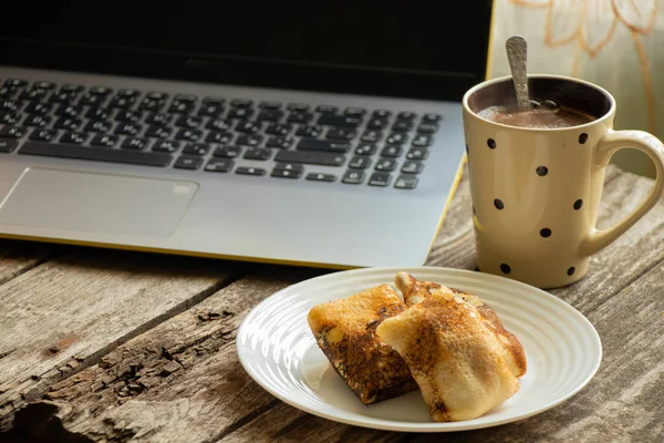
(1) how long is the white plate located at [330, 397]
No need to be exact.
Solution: 19 centimetres
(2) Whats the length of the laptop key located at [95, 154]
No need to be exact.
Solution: 10 centimetres
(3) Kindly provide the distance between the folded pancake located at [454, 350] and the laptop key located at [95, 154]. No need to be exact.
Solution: 37 centimetres
